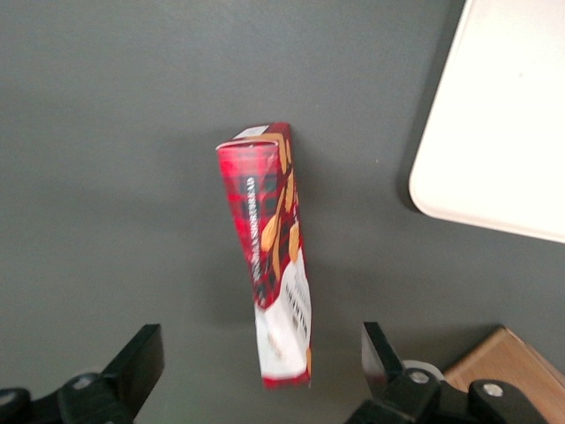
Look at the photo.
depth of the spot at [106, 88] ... 30.5 cm
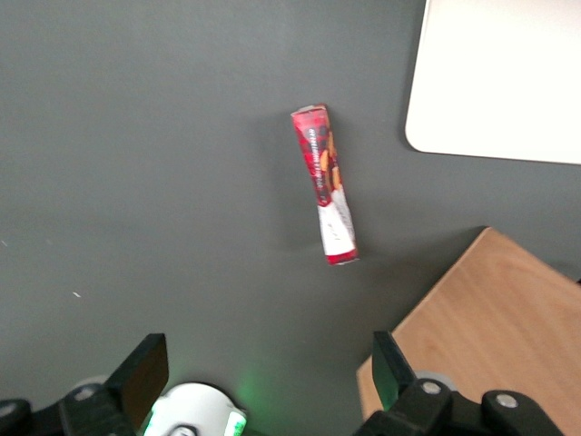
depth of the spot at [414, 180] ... 54.1 cm
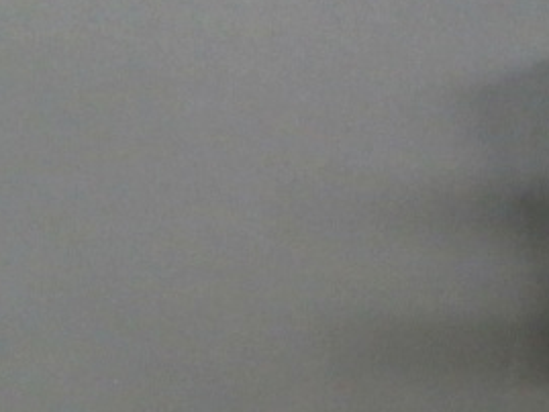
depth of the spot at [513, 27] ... 47.7 cm
